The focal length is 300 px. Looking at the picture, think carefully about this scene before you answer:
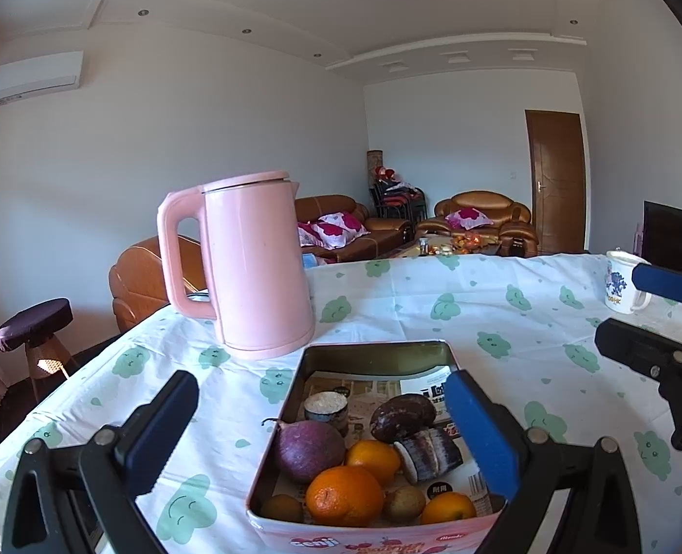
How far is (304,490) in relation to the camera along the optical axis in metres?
0.176

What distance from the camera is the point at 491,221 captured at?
3317 mm

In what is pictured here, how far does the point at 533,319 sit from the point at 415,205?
13.090 ft

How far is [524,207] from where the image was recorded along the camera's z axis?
3336 millimetres

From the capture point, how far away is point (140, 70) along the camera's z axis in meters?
1.639

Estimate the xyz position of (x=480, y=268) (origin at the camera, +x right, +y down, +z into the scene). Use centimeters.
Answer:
(25.4, -1.6, 49.9)

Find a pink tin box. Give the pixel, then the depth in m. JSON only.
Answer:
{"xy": [377, 534], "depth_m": 0.108}

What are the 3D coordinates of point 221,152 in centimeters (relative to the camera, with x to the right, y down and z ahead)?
(-112.0, -119.9, 250.1)

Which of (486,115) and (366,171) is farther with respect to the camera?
(366,171)

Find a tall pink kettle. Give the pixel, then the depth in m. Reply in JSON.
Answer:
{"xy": [250, 267], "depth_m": 0.343}

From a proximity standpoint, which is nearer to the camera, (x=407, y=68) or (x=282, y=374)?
(x=282, y=374)

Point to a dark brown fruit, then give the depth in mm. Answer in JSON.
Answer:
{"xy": [401, 415], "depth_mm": 191}

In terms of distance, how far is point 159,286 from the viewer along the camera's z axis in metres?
1.232

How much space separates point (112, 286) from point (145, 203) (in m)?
0.757

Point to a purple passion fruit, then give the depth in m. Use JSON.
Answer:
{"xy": [310, 449], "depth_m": 0.167}

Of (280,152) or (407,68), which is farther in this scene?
(407,68)

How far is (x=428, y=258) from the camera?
1.715 feet

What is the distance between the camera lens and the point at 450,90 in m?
3.672

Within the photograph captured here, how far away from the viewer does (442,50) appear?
290.7 cm

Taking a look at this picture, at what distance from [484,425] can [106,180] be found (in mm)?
2514

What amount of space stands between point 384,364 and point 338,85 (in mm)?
4662
